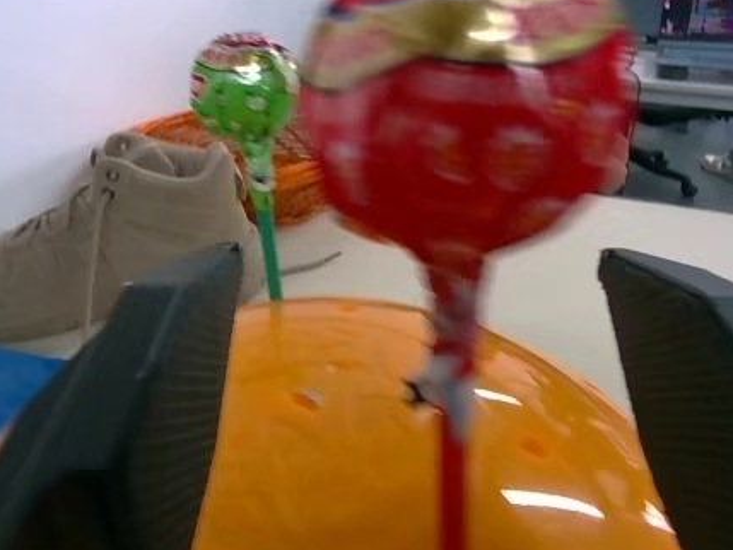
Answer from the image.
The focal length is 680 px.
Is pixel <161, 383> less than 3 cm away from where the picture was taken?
No
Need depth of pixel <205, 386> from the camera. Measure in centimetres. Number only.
8.1
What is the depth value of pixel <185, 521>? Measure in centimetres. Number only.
7.6
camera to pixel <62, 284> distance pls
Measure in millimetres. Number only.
511
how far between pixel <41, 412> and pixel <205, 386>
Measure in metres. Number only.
0.019
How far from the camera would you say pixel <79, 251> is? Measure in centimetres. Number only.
50.8
